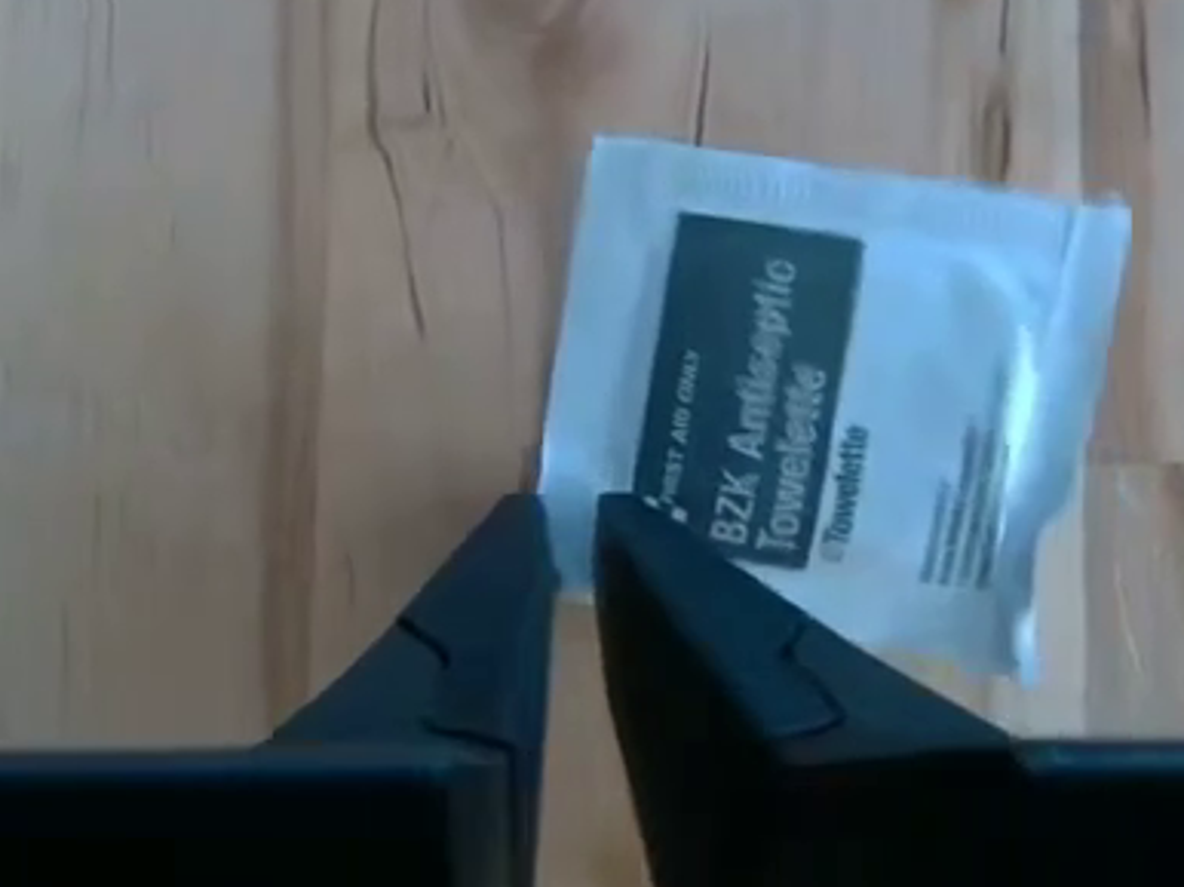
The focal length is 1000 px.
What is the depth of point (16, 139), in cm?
10.3
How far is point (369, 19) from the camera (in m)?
0.11
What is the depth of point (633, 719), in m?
0.09
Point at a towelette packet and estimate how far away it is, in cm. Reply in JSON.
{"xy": [835, 397], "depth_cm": 10.3}
